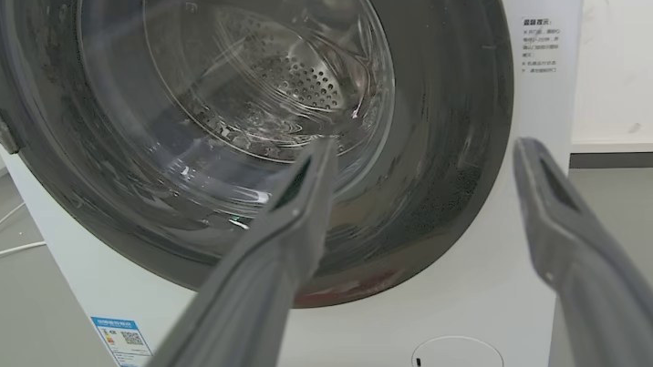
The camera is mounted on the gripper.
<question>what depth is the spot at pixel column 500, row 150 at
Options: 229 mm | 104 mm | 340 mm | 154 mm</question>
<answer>340 mm</answer>
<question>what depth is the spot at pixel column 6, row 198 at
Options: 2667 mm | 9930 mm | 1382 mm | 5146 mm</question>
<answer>1382 mm</answer>
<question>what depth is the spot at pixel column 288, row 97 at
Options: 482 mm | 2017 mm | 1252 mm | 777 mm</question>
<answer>482 mm</answer>
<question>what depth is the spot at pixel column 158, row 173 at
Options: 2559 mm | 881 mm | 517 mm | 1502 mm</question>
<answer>517 mm</answer>
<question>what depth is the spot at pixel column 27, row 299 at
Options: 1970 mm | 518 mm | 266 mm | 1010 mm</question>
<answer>1010 mm</answer>
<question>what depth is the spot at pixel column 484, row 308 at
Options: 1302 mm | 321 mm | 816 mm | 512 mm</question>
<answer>512 mm</answer>
